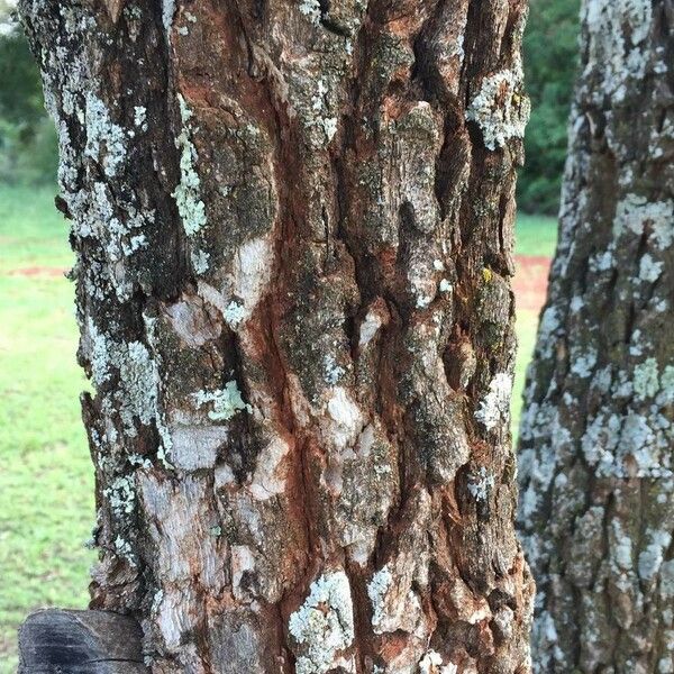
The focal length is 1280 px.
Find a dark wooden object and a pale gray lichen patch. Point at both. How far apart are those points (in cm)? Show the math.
Dark wooden object: at (80, 644), depth: about 89.9 cm
Pale gray lichen patch: at (189, 179), depth: about 86.7 cm
Gap in the image plane: about 33.4 cm
Depth gap = 89.9 - 86.7 = 3.2 cm
Straight-line distance = sqrt(gap in the image plane^2 + depth gap^2) = sqrt(33.4^2 + 3.2^2) = 33.6 cm
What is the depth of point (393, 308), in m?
0.881
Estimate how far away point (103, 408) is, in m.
0.899
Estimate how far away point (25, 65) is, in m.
1.156
